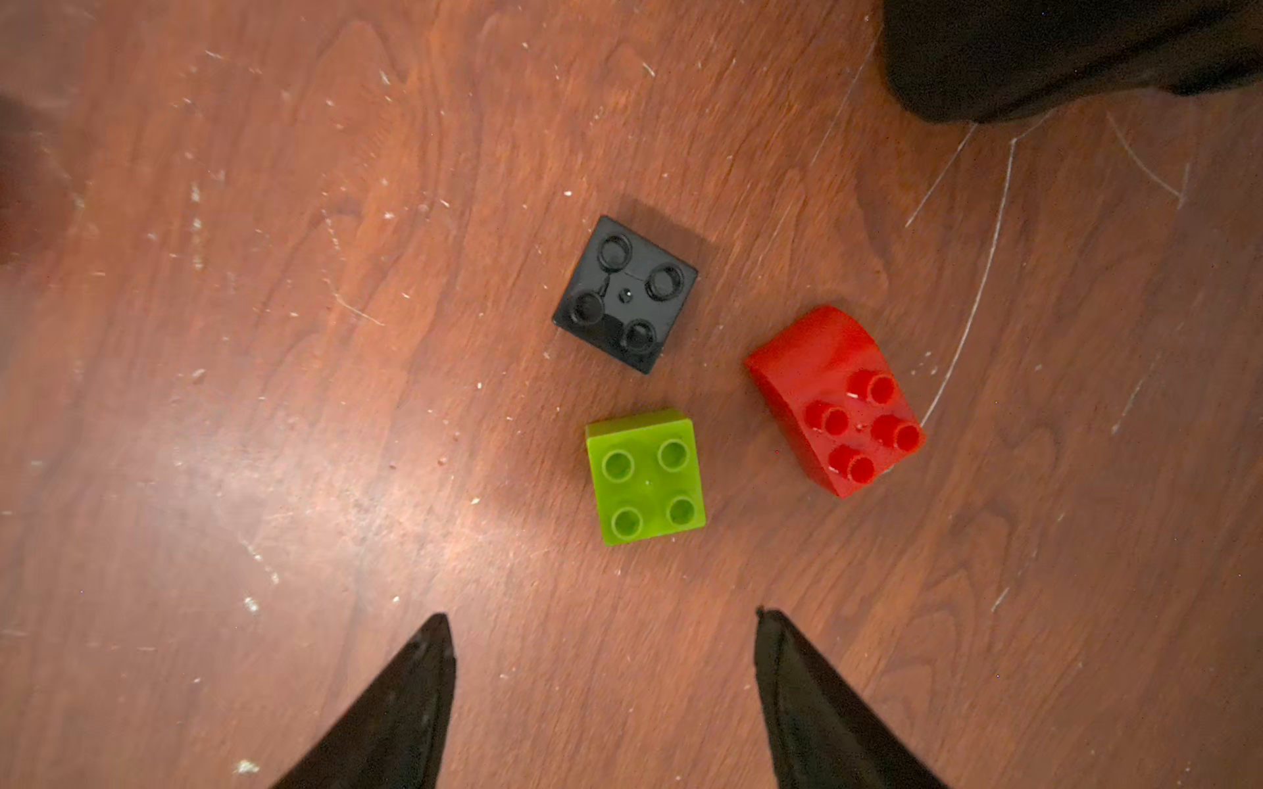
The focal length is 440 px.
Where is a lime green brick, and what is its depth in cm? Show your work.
Location: (642, 450)
Edges: (595, 485), (698, 467)
Size in pixels = sqrt((698 - 595)^2 + (485 - 467)^2) = 105 px
True size: about 3.1 cm
Depth = focal length * true size / size in pixels = 440 * 3.1 / 105 = 13.0 cm
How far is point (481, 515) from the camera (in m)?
0.148
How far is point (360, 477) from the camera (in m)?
0.144
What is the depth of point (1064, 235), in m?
0.152
